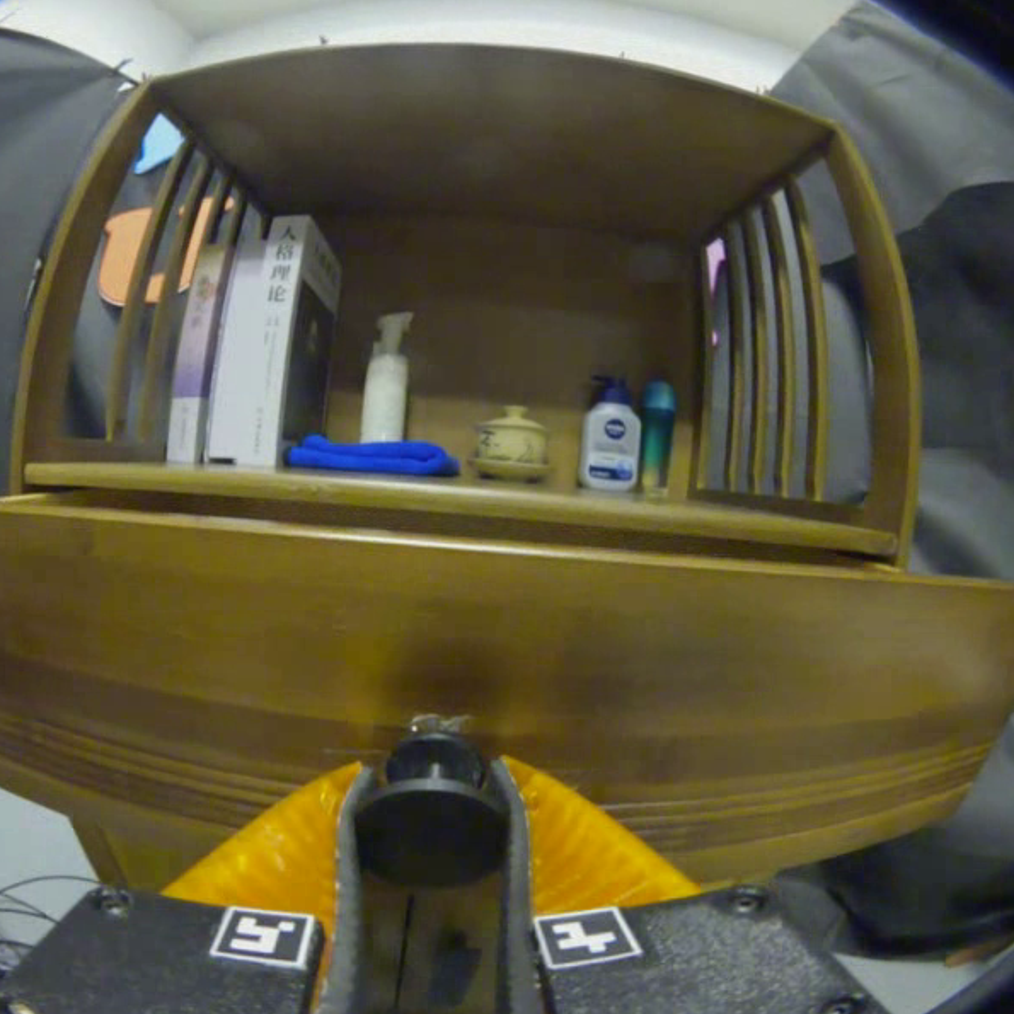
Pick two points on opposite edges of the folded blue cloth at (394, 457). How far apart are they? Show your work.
Actual span ≈ 14.6 cm
Edge pixels: (287, 451), (459, 462)
Span in the image = sqrt((459 - 287)^2 + (462 - 451)^2) = 172 px
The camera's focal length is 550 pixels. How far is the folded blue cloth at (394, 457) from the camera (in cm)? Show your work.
Distance from the camera = focal length * actual span / span in the image = 550 * 14.6 / 172 = 46.7 cm
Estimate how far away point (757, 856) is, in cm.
14.4
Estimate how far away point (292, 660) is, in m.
0.133
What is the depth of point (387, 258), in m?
0.549
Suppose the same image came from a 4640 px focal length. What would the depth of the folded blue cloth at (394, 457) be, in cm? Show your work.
Distance from the camera = focal length * actual span / span in the image = 4640 * 14.6 / 172 = 393.9 cm
